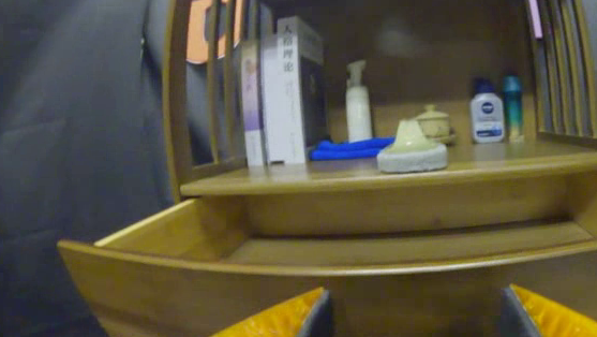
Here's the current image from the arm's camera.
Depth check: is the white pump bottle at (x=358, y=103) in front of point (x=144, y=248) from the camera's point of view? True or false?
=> False.
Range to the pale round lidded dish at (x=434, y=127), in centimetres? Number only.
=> 54.5
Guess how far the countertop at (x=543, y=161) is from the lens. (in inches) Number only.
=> 11.2
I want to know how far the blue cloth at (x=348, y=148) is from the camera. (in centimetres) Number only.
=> 54.6
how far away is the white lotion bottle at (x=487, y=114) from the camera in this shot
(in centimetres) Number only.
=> 53.2
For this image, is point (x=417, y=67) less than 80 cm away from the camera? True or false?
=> True.
